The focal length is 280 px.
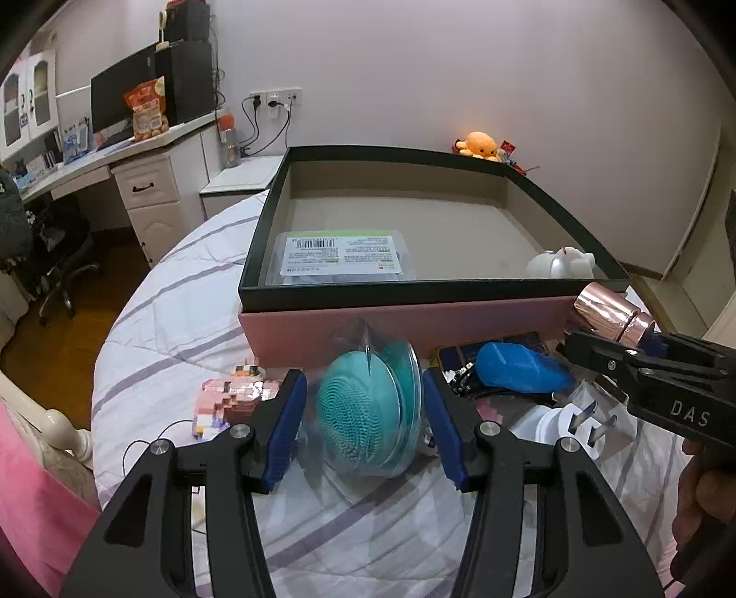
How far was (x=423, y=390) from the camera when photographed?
0.099 m

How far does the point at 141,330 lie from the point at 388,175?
11.59 inches

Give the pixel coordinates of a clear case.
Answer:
(368,405)

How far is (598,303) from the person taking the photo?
0.406ft

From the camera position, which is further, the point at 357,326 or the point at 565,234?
the point at 565,234

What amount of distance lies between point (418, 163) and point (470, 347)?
0.238 metres

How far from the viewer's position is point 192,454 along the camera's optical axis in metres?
0.064

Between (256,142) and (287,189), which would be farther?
(256,142)

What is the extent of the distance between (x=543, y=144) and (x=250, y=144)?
151.8 cm

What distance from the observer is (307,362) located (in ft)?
0.500

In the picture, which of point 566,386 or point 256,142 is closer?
point 566,386

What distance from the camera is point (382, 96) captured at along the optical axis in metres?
1.025

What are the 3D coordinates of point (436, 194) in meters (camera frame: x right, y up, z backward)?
(0.093, 0.135, -0.325)

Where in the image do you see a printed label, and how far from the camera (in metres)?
(338, 255), 0.172 metres

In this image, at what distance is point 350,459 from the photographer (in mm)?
95

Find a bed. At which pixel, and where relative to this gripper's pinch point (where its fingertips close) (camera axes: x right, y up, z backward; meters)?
(152,331), offset (-0.144, 0.015, -0.026)

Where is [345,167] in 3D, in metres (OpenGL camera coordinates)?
(-0.018, 0.153, -0.294)

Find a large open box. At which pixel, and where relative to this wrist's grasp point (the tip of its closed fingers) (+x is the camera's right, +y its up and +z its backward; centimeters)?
(460, 184), offset (12.6, 18.5, -19.2)

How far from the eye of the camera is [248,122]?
42.24 inches

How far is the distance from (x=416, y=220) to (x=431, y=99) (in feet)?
3.817

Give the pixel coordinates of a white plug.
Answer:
(575, 423)

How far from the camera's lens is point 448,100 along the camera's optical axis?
1.018 m
